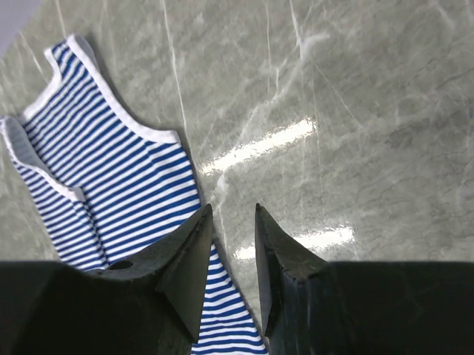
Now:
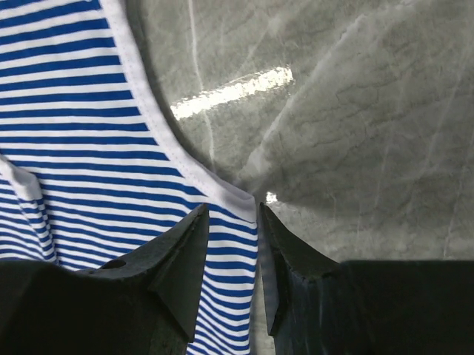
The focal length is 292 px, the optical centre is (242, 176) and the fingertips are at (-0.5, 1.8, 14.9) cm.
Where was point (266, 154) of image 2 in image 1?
[226, 179]
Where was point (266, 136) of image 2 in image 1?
[224, 169]
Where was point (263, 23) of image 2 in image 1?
[215, 112]
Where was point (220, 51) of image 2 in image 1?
[197, 126]
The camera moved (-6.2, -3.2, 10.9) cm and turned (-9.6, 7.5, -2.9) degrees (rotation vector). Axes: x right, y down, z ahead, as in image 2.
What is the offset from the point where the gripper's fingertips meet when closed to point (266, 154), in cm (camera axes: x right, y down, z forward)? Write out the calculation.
In image 1: (226, 179)
Lens distortion: small
Without the rotation = (226, 179) rotated by (9.6, -7.5, 2.9) degrees = (188, 127)
Shift in x = 188 - 266 = -78 px
Pixels from centre = 188 - 242 = -54 px
Depth = (focal length * move right - pixels from centre * move ahead) / shift = (292 * (-6.2) - (-54) * 10.9) / (-78) = (-1810.4 - (-588.6)) / (-78) = -1221.8 / (-78) = 15.7 cm
Right of the camera = (x - centre x) * depth / focal length = (266 - 242) * 15.7 / 292 = 1.3 cm
Down from the camera = (y - centre y) * depth / focal length = (154 - 176) * 15.7 / 292 = -1.2 cm
Offset = (right, down, depth) - fingertips = (1.3, -1.2, 15.7) - (-0.5, 1.8, 14.9) = (1.8, -3.0, 0.8) cm
Would closing now pinch that exact spot? no
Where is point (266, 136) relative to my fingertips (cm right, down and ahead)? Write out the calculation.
In image 1: (224, 169)
Lens distortion: small
Without the rotation = (224, 169) rotated by (9.6, -7.5, 2.9) degrees = (186, 117)
Shift in x = 186 - 266 = -80 px
Pixels from centre = 186 - 242 = -56 px
Depth = (focal length * move right - pixels from centre * move ahead) / shift = (292 * (-6.2) - (-56) * 10.9) / (-80) = (-1810.4 - (-610.4)) / (-80) = -1200 / (-80) = 15.0 cm
Right of the camera = (x - centre x) * depth / focal length = (266 - 242) * 15.0 / 292 = 1.2 cm
Down from the camera = (y - centre y) * depth / focal length = (136 - 176) * 15.0 / 292 = -2.1 cm
Offset = (right, down, depth) - fingertips = (1.2, -2.1, 15.0) - (-0.5, 1.8, 14.9) = (1.7, -3.9, 0.1) cm
Would closing now pinch that exact spot? no
